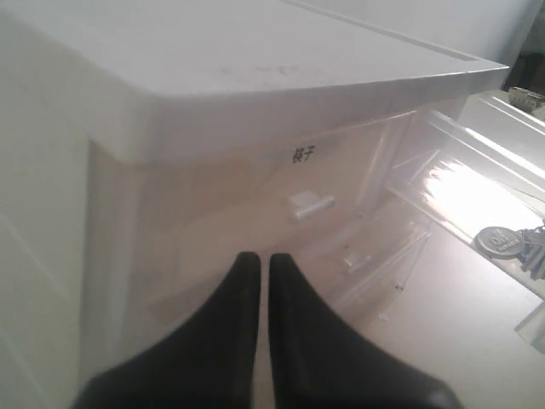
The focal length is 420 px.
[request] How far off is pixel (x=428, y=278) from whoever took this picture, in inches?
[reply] around 16.9 in
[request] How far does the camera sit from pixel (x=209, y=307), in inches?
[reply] around 3.4 in
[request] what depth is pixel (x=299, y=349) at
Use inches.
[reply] around 2.6 in
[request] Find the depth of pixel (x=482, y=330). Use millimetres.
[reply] around 378 mm
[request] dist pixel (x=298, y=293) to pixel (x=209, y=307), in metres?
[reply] around 0.019 m
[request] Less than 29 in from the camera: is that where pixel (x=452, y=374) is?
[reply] yep
